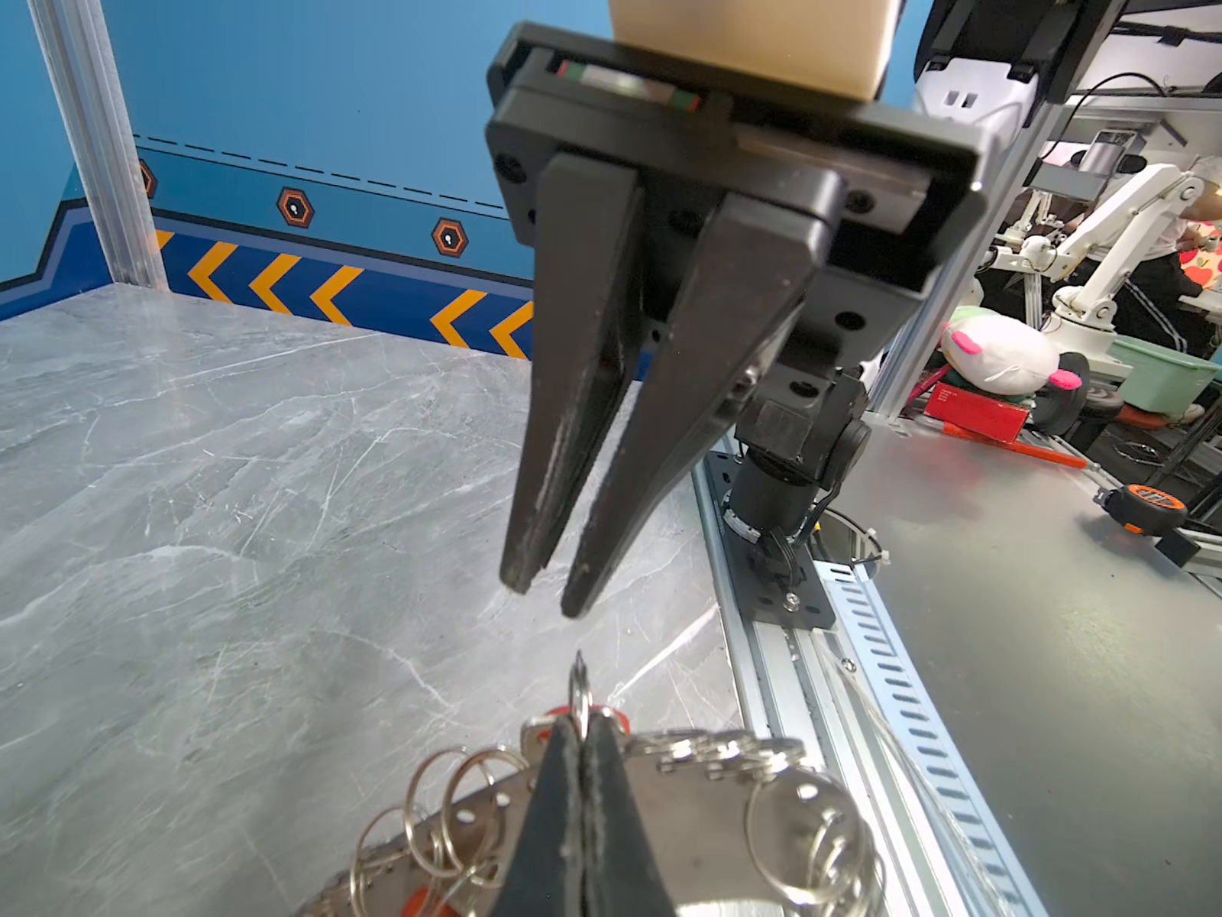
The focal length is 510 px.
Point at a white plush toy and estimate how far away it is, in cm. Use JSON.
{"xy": [1005, 358], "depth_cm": 61.3}
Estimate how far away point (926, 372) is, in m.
0.686
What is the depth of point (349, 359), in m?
0.572
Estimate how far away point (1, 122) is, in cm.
52.2
